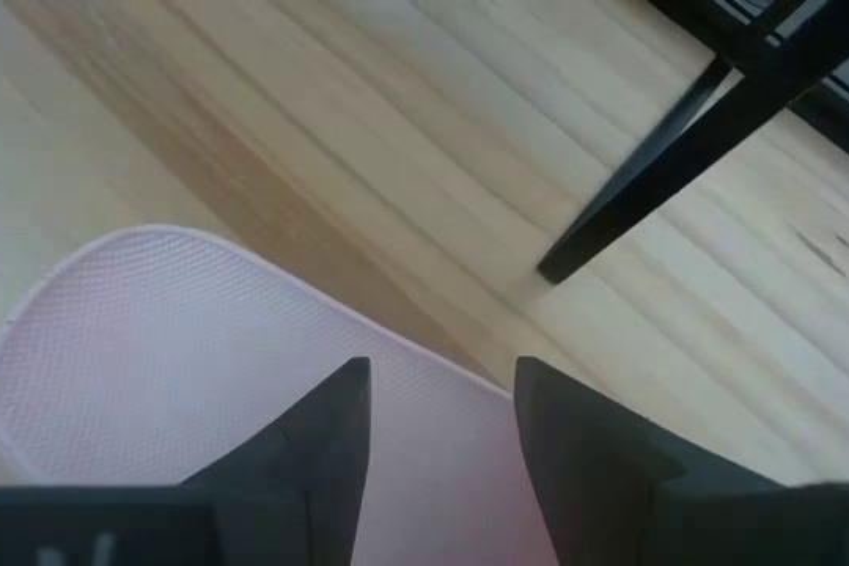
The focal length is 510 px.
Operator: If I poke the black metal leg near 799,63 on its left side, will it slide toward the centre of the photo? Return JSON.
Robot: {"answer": "no"}
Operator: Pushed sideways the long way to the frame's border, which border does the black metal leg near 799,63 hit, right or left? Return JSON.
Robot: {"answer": "left"}
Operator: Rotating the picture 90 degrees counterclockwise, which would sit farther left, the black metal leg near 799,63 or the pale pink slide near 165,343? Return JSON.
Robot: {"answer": "the black metal leg"}
